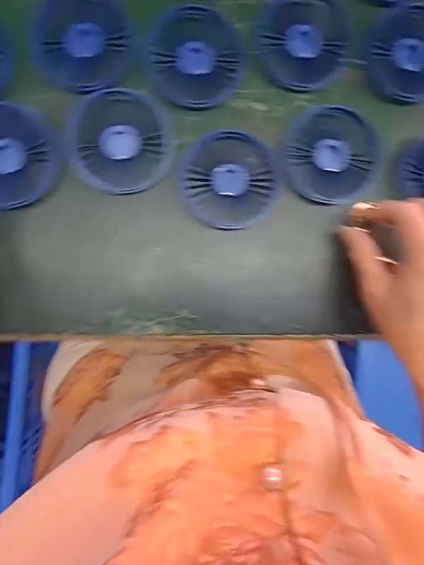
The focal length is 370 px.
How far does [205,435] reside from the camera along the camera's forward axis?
0.733 ft

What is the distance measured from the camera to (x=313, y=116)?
333 mm

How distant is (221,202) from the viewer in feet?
1.082

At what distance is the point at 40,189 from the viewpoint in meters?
0.319

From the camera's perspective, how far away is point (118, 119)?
32.0 cm

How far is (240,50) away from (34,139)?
8.03 inches

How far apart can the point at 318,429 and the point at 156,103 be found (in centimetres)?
29.2

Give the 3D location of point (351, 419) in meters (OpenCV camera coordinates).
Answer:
(0.089, 0.087, 0.238)

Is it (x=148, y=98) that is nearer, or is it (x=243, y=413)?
(x=243, y=413)

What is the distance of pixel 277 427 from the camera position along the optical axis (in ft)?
0.736

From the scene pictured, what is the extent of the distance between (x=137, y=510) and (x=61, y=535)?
40 millimetres

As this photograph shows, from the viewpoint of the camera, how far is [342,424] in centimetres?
22.4

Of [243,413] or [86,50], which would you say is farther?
[86,50]

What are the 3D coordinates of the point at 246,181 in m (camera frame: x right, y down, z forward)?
(0.031, -0.093, 0.332)

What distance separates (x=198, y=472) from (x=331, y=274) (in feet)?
0.675

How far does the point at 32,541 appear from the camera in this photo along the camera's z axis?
0.194 m

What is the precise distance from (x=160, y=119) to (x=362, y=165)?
0.627 ft

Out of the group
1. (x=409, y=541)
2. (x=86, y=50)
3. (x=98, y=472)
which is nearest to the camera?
(x=409, y=541)

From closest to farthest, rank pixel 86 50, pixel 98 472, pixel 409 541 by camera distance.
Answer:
pixel 409 541
pixel 98 472
pixel 86 50

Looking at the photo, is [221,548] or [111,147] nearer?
[221,548]

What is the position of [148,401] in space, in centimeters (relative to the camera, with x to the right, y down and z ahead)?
(-6.1, 11.3, 35.6)

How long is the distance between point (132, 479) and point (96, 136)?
26.7 cm

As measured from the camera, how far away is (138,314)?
1.114 ft
